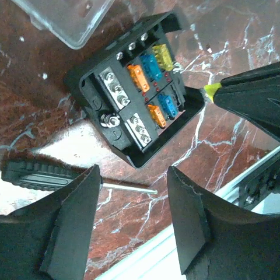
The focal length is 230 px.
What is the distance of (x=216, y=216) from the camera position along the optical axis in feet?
0.220

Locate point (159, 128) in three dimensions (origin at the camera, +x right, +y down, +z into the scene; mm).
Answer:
(16, -10, 200)

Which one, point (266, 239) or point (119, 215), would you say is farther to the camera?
point (119, 215)

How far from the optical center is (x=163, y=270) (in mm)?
299

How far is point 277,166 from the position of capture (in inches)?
14.87

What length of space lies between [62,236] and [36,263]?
0.53 inches

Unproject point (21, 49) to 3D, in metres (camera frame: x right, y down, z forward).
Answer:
(-0.072, -0.055, 0.137)

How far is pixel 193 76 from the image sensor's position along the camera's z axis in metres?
0.228

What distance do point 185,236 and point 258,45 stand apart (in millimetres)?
266

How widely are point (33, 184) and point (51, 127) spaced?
1.59 inches

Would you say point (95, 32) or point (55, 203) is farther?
point (95, 32)

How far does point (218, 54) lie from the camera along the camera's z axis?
0.239m

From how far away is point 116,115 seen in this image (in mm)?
164

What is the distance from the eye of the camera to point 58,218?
0.070 metres

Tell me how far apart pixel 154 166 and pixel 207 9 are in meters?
0.158

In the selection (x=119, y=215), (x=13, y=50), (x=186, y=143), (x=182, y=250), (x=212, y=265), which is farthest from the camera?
(x=186, y=143)

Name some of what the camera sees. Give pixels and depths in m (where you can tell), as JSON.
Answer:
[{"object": "fuse box", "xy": [139, 96], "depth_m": 0.165}, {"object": "clear lid", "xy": [63, 17]}, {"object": "black-handled screwdriver", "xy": [46, 175], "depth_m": 0.154}]

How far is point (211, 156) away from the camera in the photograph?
28.6cm
